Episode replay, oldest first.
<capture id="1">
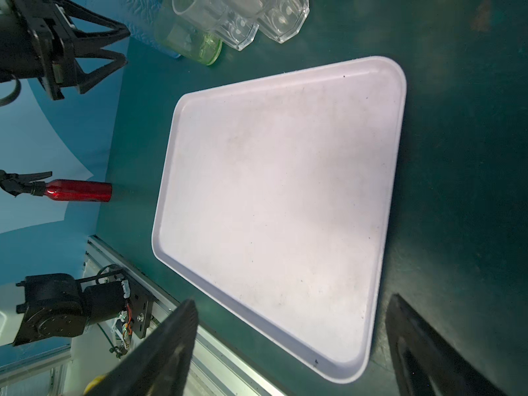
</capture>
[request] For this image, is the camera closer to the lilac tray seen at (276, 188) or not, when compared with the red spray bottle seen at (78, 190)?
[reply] yes
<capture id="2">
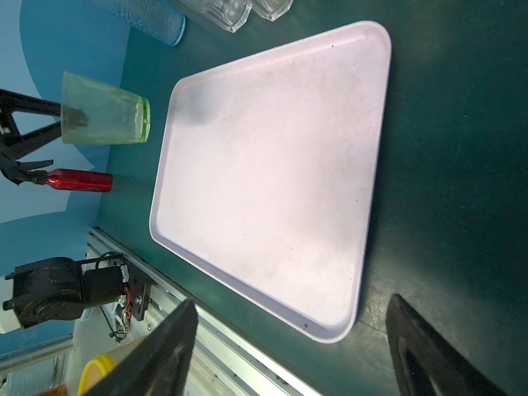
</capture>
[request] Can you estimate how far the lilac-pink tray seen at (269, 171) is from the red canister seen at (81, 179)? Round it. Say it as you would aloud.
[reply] twenty-two inches
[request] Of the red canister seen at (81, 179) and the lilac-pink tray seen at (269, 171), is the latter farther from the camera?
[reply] no
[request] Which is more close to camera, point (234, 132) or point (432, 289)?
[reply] point (432, 289)
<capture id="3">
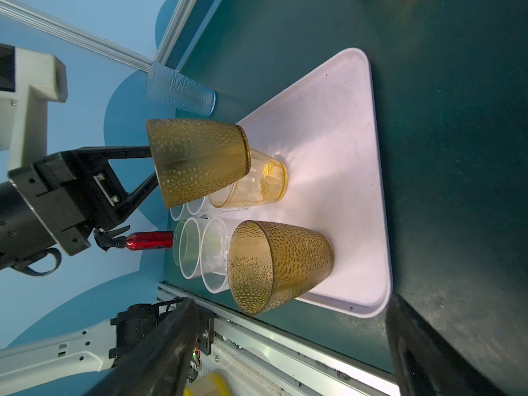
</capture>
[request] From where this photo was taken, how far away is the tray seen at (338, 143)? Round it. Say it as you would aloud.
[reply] ten inches
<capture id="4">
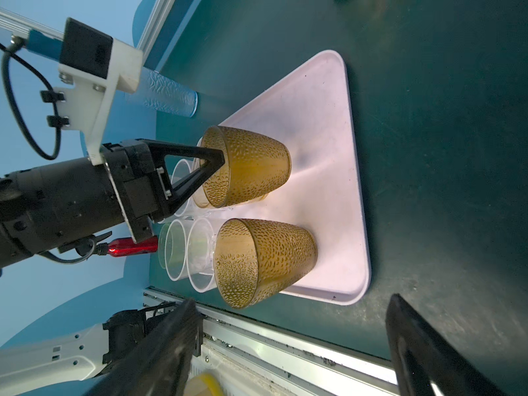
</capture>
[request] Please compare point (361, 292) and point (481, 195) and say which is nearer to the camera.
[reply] point (481, 195)
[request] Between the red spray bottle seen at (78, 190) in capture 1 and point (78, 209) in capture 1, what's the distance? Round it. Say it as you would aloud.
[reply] five inches
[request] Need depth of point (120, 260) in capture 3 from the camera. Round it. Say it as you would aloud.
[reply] thirty inches
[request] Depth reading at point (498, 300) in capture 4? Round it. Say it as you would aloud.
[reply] six inches
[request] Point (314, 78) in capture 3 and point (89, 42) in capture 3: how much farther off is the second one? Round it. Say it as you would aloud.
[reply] eighteen inches
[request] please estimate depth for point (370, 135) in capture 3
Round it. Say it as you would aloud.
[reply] nine inches
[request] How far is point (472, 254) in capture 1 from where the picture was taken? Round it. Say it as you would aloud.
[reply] six inches
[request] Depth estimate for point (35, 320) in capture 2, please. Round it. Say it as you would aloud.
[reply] fifteen inches
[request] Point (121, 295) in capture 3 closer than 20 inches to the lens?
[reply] no
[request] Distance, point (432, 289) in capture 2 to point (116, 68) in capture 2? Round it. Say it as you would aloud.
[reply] thirty-four inches
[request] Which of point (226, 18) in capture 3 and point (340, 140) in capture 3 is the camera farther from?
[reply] point (226, 18) in capture 3
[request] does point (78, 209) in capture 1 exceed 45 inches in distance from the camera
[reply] no
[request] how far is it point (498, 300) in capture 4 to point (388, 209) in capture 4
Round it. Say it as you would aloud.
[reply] four inches
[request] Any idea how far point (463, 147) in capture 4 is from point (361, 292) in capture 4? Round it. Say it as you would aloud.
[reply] six inches
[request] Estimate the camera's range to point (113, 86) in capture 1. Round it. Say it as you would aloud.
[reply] twenty-six inches
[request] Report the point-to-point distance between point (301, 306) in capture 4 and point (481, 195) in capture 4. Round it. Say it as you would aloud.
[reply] nine inches
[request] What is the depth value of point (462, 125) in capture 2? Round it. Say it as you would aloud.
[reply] six inches
